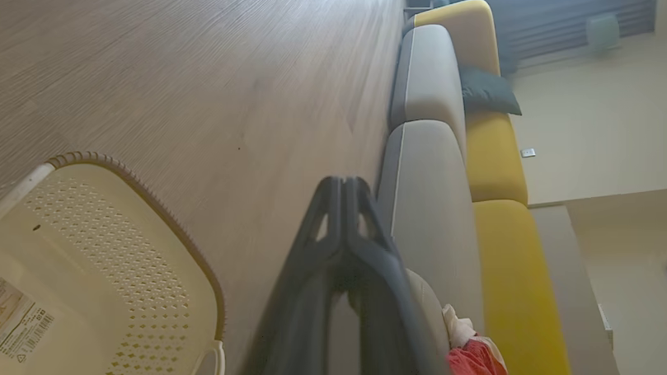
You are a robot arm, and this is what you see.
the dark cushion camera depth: 268 cm
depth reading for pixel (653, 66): 316 cm
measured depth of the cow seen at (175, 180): No cow in this image
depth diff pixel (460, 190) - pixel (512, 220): -38 cm
